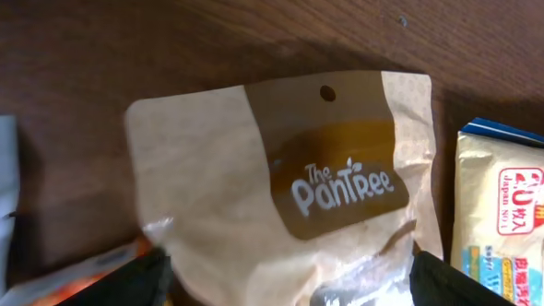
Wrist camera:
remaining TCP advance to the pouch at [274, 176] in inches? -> 1.1
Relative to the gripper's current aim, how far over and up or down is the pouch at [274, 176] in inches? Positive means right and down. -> (-0.2, -0.6)
